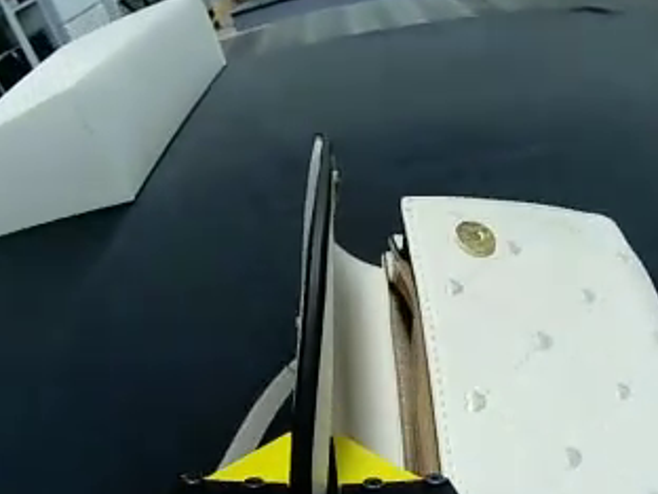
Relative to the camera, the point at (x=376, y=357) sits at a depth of 15.3 cm.
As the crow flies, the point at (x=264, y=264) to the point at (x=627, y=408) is 25.8 cm.
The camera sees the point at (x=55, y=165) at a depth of 41.8 cm.
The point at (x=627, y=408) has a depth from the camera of 12.7 cm.
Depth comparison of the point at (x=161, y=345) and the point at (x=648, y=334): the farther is the point at (x=161, y=345).
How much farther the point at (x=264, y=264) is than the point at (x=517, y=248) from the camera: 14.5 cm.
